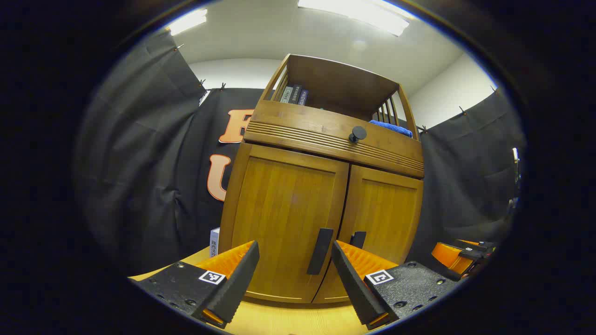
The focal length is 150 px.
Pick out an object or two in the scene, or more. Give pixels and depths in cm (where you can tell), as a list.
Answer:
- shoe cabinet [321,186]: 34.4 cm
- blue cloth [391,128]: 41.2 cm
- wooden desk [288,320]
- round dark knob [357,133]: 33.2 cm

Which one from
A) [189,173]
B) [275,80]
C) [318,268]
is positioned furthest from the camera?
[189,173]

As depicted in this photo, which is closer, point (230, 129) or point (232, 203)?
point (232, 203)

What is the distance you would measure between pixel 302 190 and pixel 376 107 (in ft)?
2.580

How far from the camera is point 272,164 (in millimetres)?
344

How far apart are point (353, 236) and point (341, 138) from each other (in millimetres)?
283

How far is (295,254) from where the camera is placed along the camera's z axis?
1.041 feet

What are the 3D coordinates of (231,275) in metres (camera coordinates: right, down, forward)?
(-0.046, 0.085, 0.074)

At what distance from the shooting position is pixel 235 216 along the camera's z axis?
32.2 centimetres

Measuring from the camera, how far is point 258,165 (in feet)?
1.123

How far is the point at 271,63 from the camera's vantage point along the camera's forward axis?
1.475m

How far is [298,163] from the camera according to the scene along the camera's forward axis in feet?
1.137

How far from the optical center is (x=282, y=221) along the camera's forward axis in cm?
32.9

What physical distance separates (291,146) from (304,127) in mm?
70

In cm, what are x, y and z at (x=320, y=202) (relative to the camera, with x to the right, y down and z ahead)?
(5.8, 8.5, 34.0)

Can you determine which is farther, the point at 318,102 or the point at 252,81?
the point at 252,81

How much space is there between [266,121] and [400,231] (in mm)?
529

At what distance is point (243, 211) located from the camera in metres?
0.326
